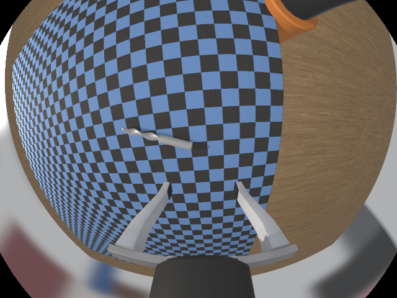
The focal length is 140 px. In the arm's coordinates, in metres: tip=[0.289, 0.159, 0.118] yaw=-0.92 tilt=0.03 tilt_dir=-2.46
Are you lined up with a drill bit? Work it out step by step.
Drill bit: pixel (160, 138)
Spot straight below the gripper: (202, 160)
Gap right in the image: about -0.057 m
Gap up in the image: about 0.038 m
Image right, in the arm's axes = (cos(yaw), sin(yaw)) = (cos(-0.92), sin(-0.92)) = (0.606, -0.796)
Image up, in the arm's axes = (-sin(yaw), cos(yaw)) = (0.796, 0.606)
Move = gap right * image right + gap up * image up = -0.057 * (0.606, -0.796) + 0.038 * (0.796, 0.606) = (-0.004, 0.068) m
New position = tip + move = (0.289, 0.159) + (-0.004, 0.068) = (0.285, 0.227) m
Distance to move = sqrt((-0.004)^2 + 0.068^2) = 0.068 m
Lined up (within 0.02 m)? 0.068 >= 0.02, so no
